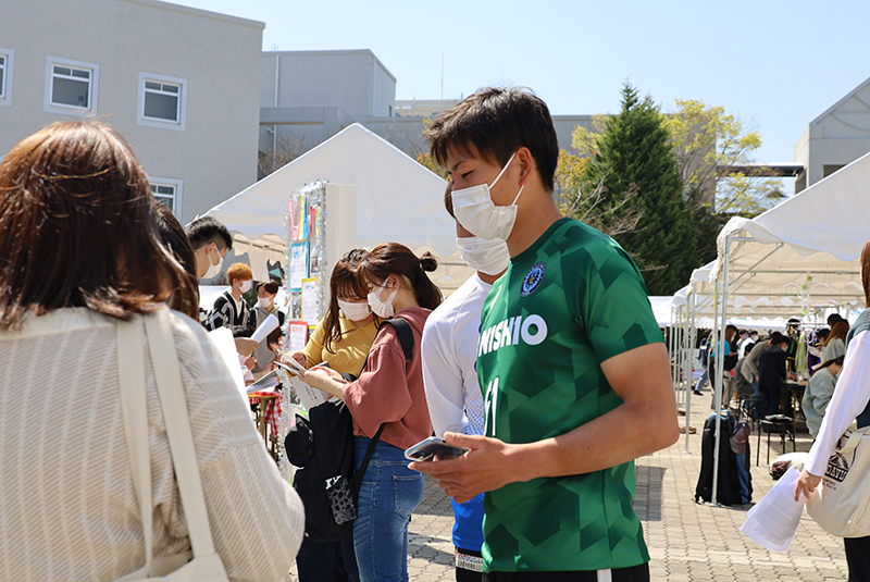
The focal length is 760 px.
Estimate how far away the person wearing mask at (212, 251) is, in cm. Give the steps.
Edges: (209, 216), (209, 278)
Physical span ~ 34.5 cm
Span in the image = 278 - 216 = 62 px
Distance = focal length * physical span / span in the image = 760 * 34.5 / 62 = 422.9 cm
